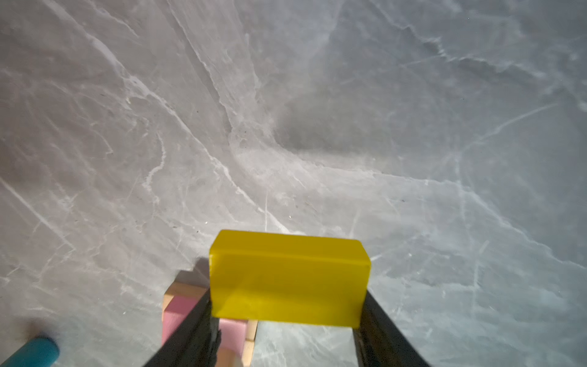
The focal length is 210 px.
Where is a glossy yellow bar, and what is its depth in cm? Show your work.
Position in the image: (284, 278)
Edges: (210, 272), (366, 284)
Apparent span = √((366 - 210)² + (284 - 272)²) = 156 px
Physical span ≈ 5.9 cm
Depth = focal length × physical span / apparent span = 210 × 5.9 / 156 = 7.9 cm
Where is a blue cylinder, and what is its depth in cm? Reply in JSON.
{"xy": [43, 353], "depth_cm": 17.9}
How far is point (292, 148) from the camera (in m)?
0.149
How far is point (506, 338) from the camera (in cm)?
17.9
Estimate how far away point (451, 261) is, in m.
0.165
